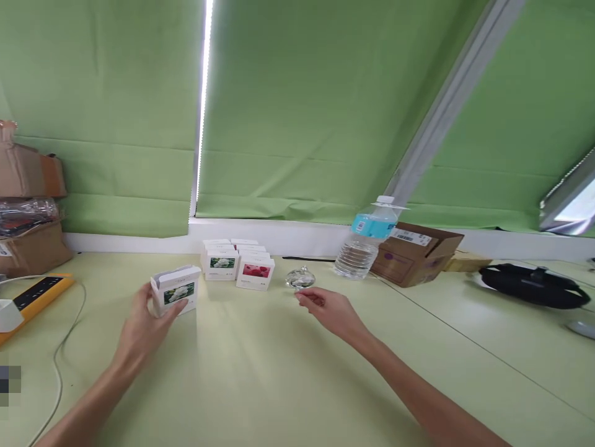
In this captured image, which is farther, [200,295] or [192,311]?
[200,295]

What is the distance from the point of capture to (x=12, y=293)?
0.709 ft

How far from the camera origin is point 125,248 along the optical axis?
0.46m

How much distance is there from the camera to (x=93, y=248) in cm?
42.0

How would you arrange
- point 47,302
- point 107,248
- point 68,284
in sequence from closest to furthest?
point 47,302 < point 68,284 < point 107,248

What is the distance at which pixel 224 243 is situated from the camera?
509 mm

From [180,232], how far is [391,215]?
571mm

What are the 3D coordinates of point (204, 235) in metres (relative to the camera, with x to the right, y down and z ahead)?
(-0.281, 0.052, 0.549)

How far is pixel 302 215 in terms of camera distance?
78.9cm

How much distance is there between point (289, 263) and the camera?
706 mm

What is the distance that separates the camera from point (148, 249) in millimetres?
487

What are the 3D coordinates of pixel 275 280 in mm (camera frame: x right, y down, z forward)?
(-67, 217, 577)

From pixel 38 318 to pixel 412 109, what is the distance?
1150 millimetres

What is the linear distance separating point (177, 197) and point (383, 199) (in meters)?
0.54

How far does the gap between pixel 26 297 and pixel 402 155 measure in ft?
3.73

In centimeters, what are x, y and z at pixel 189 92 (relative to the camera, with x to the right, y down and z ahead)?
(-24.3, -40.9, 38.9)

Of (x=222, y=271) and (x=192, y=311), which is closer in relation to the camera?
(x=192, y=311)

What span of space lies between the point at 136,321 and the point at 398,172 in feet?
2.99

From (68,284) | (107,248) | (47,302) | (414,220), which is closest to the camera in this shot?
(47,302)

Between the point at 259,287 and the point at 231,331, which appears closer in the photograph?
the point at 231,331

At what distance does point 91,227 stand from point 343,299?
0.67 meters

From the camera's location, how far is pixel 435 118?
2.442ft

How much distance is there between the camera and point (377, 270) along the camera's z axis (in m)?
0.74
